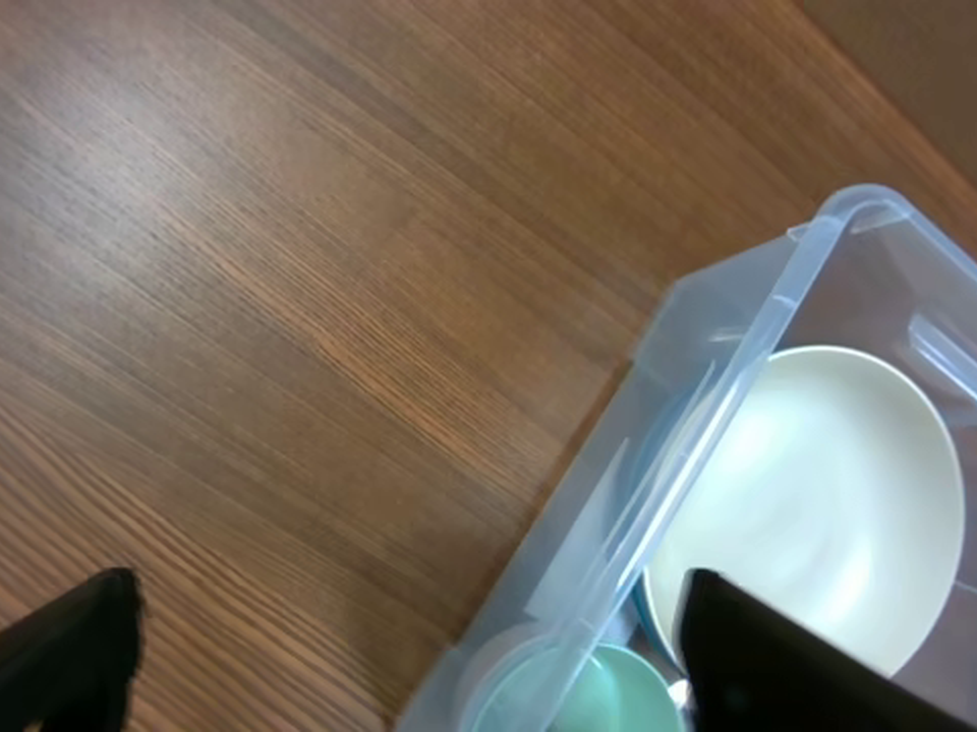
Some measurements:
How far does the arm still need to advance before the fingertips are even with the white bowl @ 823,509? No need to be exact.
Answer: 0.25 metres
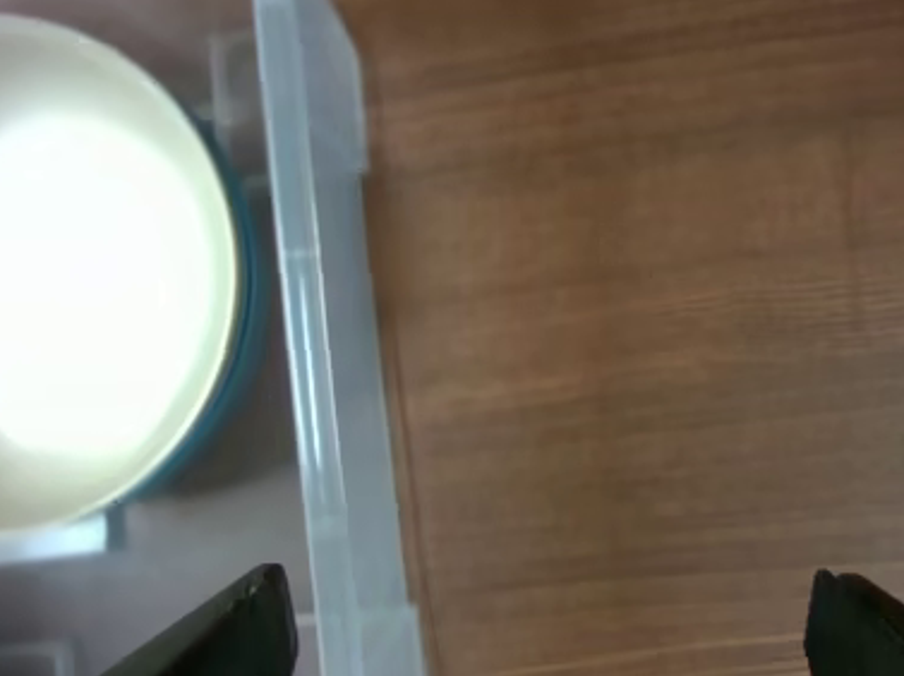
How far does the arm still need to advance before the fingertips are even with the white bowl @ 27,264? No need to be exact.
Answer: 0.26 metres
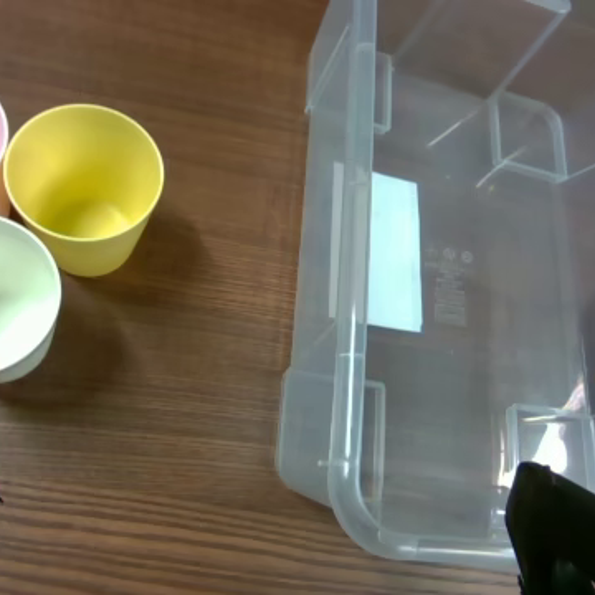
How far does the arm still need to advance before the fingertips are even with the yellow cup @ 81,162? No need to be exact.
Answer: 0.24 metres
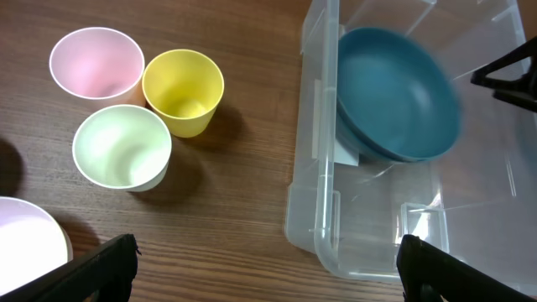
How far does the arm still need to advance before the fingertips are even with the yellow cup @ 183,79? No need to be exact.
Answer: 0.24 metres
